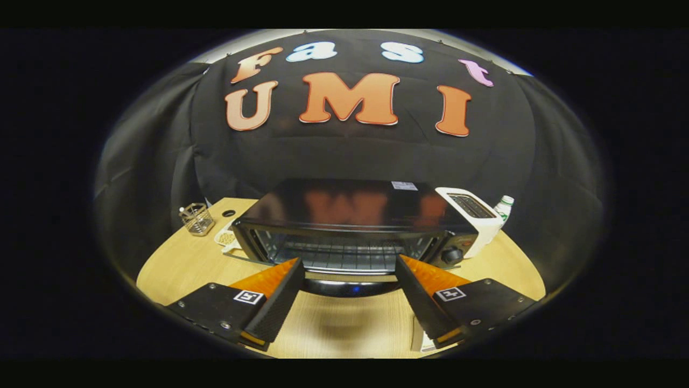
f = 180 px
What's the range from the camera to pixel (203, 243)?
The z-distance from the camera to pixel (203, 243) is 39 cm.
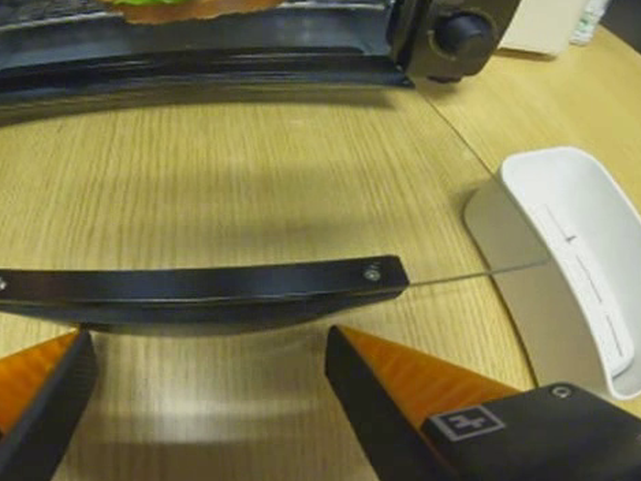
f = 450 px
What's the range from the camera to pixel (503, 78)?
The z-distance from the camera to pixel (503, 78) is 36 cm.
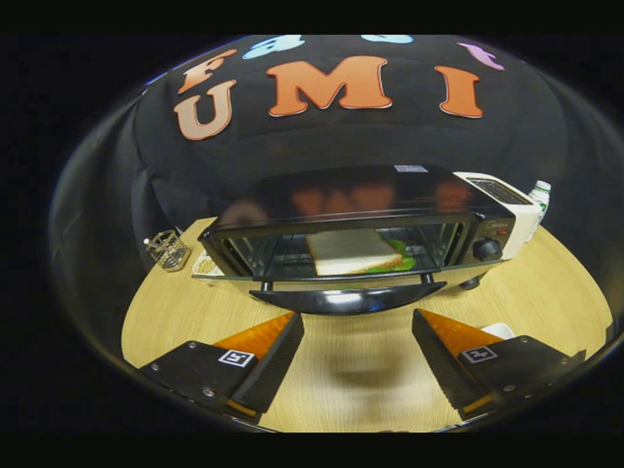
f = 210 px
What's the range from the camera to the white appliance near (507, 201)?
The z-distance from the camera to the white appliance near (507, 201) is 24 cm.
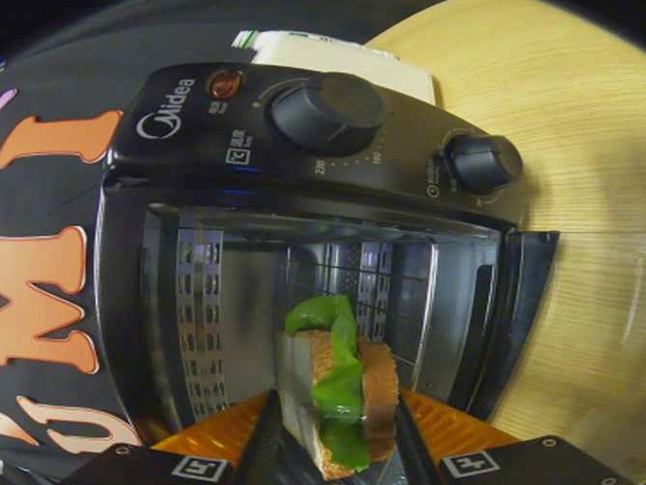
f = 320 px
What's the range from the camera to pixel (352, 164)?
The z-distance from the camera to pixel (352, 164) is 13 cm.
